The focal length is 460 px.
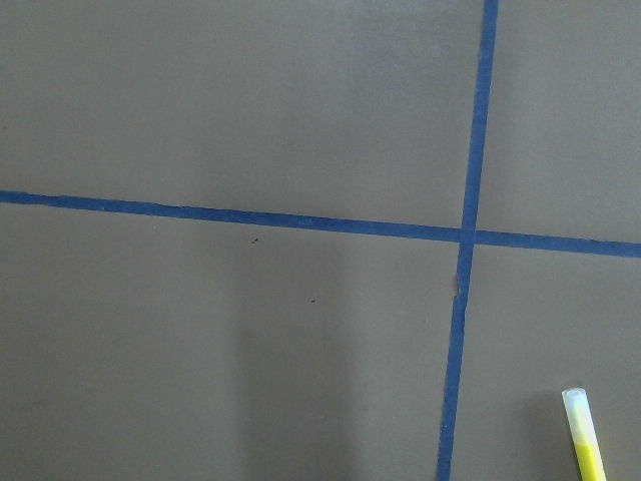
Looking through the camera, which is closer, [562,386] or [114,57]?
[562,386]

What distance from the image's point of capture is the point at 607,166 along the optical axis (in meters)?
0.328

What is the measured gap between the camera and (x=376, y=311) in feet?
1.152

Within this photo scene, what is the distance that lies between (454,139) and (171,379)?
11.36 inches

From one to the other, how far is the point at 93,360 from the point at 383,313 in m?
0.241

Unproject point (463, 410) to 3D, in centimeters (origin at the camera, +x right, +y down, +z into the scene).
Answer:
(10.6, 12.8, 34.6)

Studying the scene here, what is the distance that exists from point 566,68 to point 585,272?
146mm

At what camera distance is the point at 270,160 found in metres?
0.357

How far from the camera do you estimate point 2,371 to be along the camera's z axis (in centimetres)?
39.3

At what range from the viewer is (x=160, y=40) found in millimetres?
365

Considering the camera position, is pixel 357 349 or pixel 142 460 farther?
pixel 142 460

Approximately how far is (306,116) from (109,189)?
0.170 m

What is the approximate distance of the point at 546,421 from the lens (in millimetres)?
339

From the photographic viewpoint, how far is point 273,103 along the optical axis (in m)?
0.356

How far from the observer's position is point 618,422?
0.332m

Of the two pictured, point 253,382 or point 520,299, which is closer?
point 520,299

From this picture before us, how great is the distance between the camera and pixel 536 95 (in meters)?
0.332

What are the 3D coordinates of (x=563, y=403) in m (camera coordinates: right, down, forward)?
(0.176, 0.120, 0.336)

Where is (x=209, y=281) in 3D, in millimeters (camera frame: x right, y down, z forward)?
(-89, 33, 367)

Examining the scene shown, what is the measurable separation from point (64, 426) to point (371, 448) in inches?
10.05

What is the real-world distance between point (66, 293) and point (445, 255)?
1.006 feet
